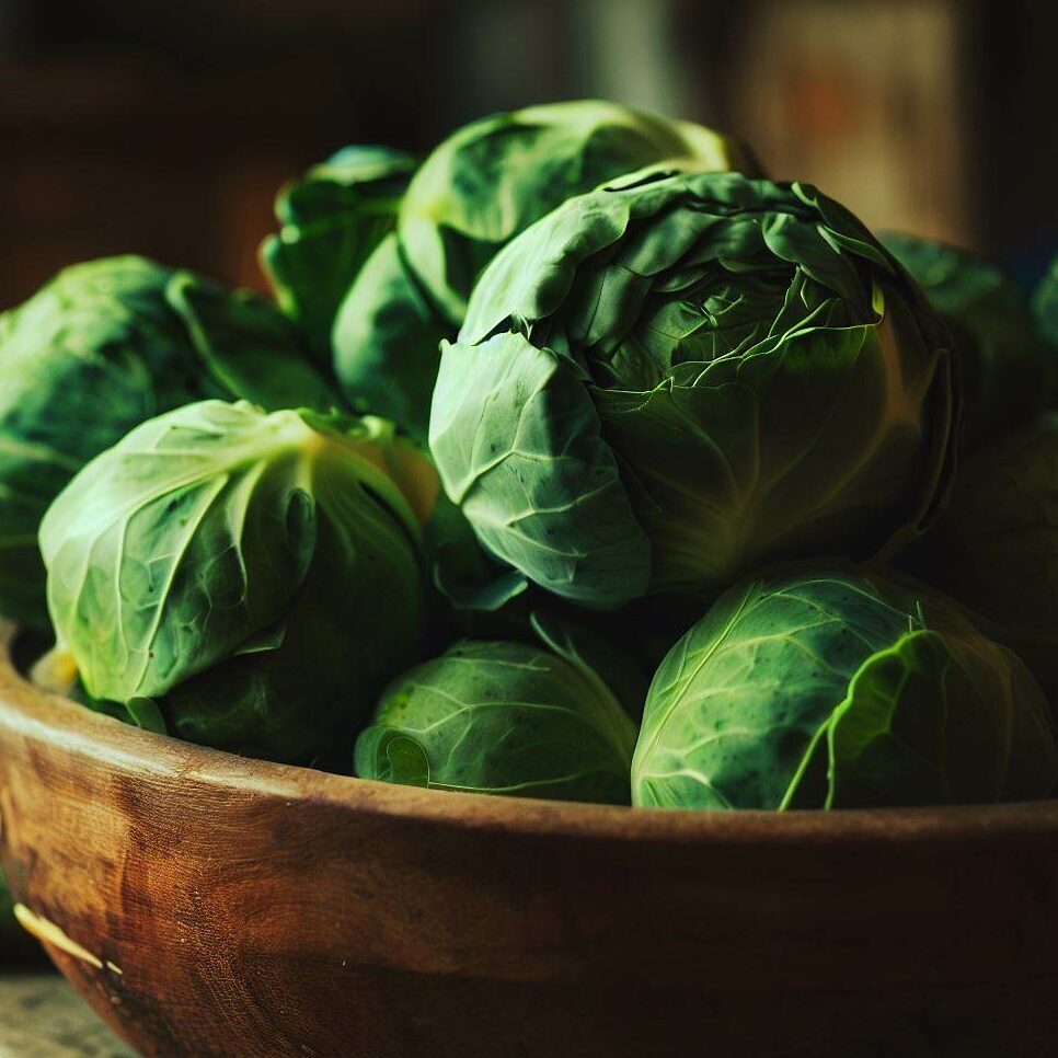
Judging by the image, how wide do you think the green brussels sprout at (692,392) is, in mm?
41 mm
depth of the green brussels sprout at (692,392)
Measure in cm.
15.9 cm
